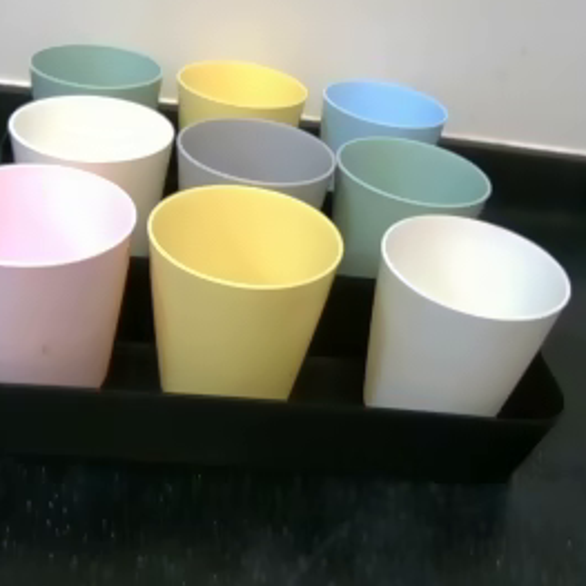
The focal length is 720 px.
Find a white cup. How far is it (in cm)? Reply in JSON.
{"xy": [473, 286], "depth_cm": 30.4}
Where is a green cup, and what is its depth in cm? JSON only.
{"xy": [428, 186], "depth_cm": 37.7}
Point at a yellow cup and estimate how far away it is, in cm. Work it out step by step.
Pixel: (243, 246)
Endpoints: (245, 188), (245, 395)
Apparent span = 395 - 188 = 207 px
Actual span ~ 8.4 cm
Distance from the camera = focal length * actual span / apparent span = 720 * 8.4 / 207 = 29.2 cm
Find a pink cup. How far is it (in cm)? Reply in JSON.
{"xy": [27, 223], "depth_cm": 29.3}
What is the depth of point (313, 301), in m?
0.262
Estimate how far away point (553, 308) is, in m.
0.255
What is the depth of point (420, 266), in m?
0.300
